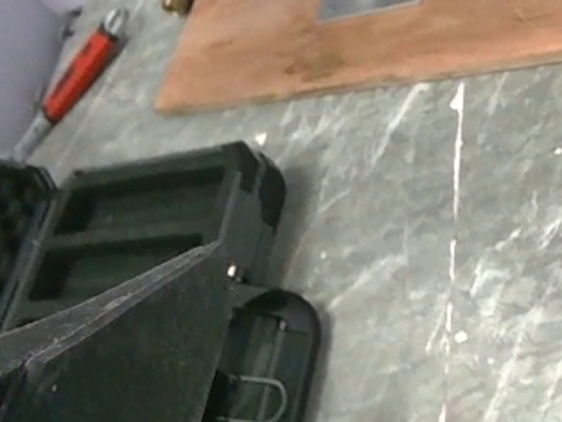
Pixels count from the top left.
distant one of the point at column 419, row 43, the point at column 187, row 345: the point at column 419, row 43
the point at column 114, row 252 ↔ the point at column 295, row 234 distance: 14.3 cm
the point at column 349, row 306 observed depth: 49.6 cm
the point at column 114, row 252 z-depth: 61.8 cm
real distance the point at column 419, row 43 to the point at column 187, row 345: 43.5 cm
